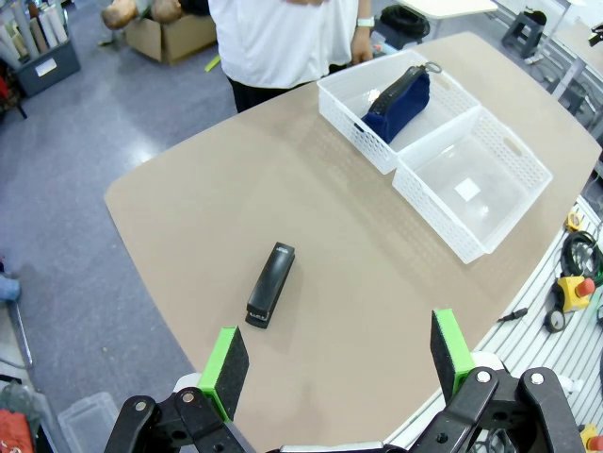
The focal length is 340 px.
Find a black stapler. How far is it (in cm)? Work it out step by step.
Location: (270, 283)
Edges: (253, 325), (285, 244)
Apparent span = √((285 - 253)² + (325 - 244)²) = 87 px
Actual span ≈ 12.2 cm
Distance = focal length × actual span / apparent span = 340 × 12.2 / 87 = 47.7 cm
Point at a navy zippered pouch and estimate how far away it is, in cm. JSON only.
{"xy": [399, 94], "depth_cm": 57.3}
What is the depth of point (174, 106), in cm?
191.0
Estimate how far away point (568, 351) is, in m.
0.599
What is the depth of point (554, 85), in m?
2.419
